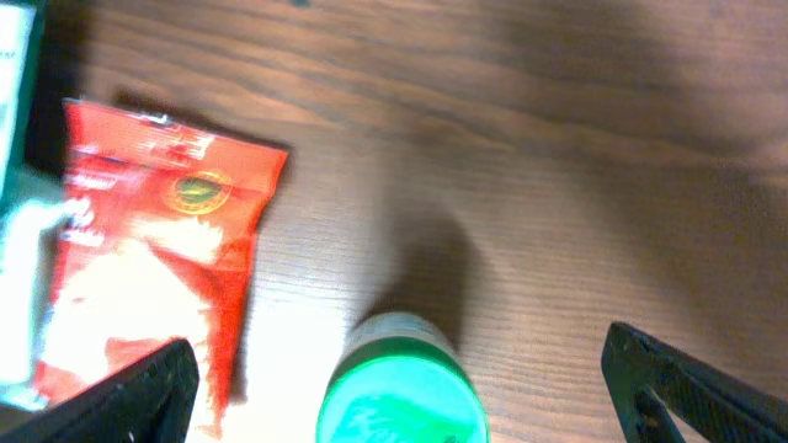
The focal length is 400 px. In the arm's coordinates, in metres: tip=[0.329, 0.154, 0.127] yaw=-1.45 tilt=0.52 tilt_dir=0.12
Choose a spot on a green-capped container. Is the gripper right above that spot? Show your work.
Green-capped container: at (400, 394)
Going straight down, the gripper lands at: (391, 302)
Offset right in the image ≈ 0.004 m
Offset up in the image ≈ -0.023 m
Image right, in the arm's axes = (cos(yaw), sin(yaw)) = (cos(-1.45), sin(-1.45)) = (0.121, -0.993)
Image up, in the arm's axes = (-sin(yaw), cos(yaw)) = (0.993, 0.121)
Move = offset right × image right + offset up × image up = 0.004 × (0.121, -0.993) + (-0.023) × (0.993, 0.121) = (-0.022, -0.007) m
Goal = tip + move = (0.329, 0.154) + (-0.022, -0.007) = (0.307, 0.147) m
Length of the move = √((-0.022)² + (-0.007)²) = 0.023 m
Lined up (within 0.02 m)? 0.023 ≥ 0.02, so no
